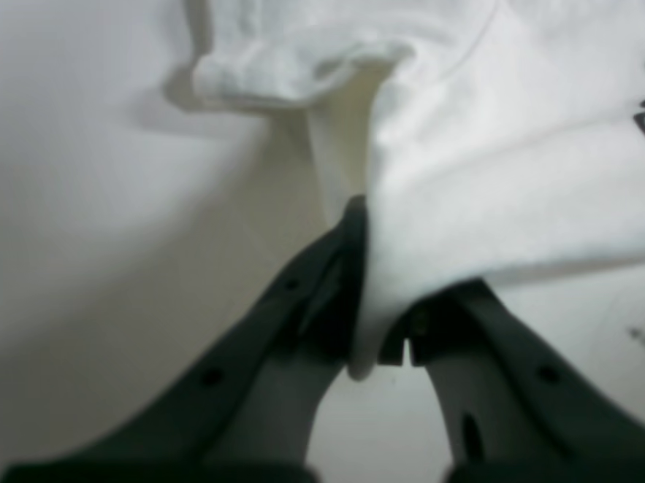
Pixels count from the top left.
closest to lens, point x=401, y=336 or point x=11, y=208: point x=401, y=336
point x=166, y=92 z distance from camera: 154 mm
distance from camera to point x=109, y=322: 146 mm
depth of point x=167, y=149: 152 mm
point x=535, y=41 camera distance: 137 mm
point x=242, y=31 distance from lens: 135 mm
